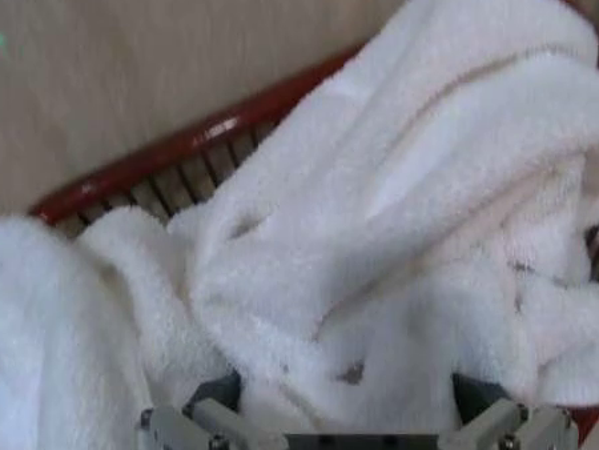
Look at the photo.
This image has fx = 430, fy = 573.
Of the spot at <39, 36> and the spot at <172, 85>, which one is farther from the camera? Answer: spot at <172, 85>
Distance between the spot at <39, 36> and the spot at <191, 161> please
Measure in mm. Number only. Answer: 107
Checking: how far is the spot at <191, 161> from my camera right now, in mm? Number only. Answer: 328
Could you estimate how far the spot at <53, 135> is from the camera, in mm? Number only. Answer: 299
